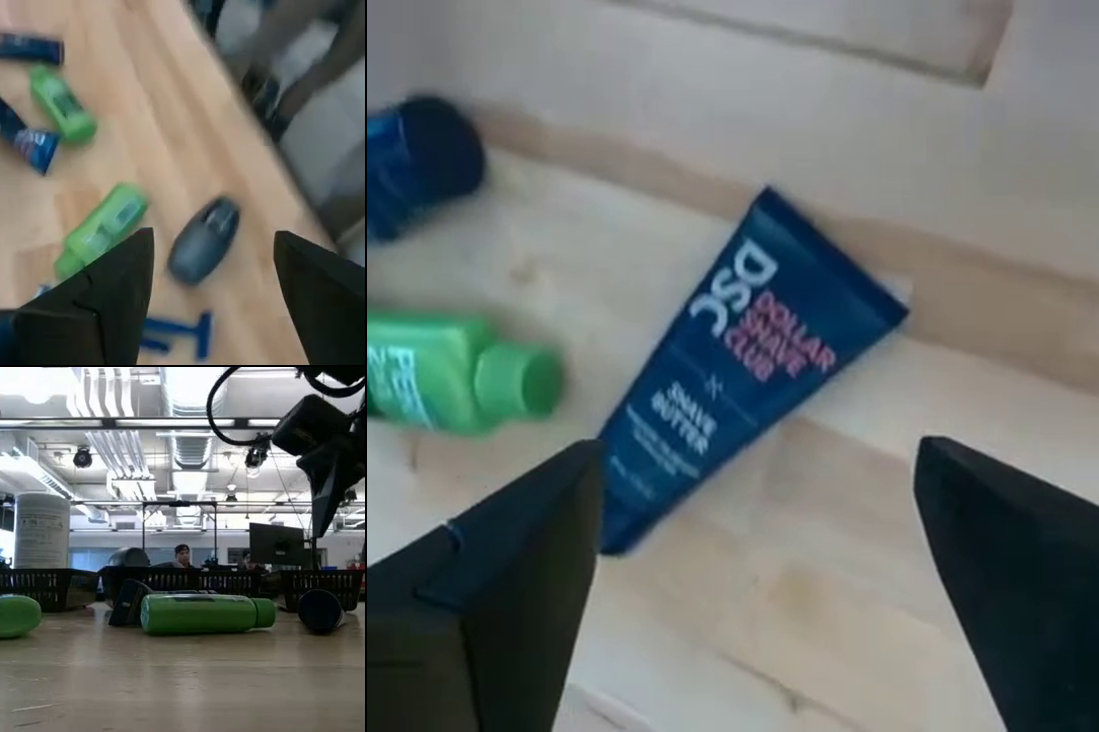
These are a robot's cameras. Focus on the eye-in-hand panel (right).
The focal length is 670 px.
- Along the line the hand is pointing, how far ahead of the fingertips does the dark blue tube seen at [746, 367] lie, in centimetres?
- approximately 5.9 centimetres
